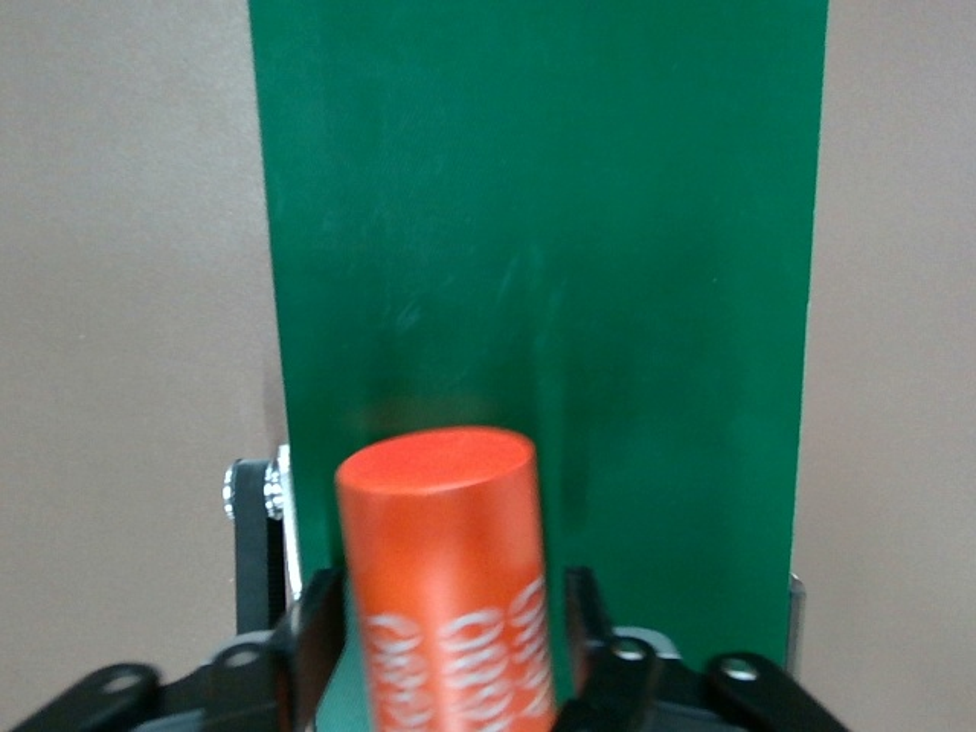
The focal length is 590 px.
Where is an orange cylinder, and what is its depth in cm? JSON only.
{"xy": [438, 504], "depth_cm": 12.0}
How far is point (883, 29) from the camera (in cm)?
23.1
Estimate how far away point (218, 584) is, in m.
0.232
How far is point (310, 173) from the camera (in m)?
0.145
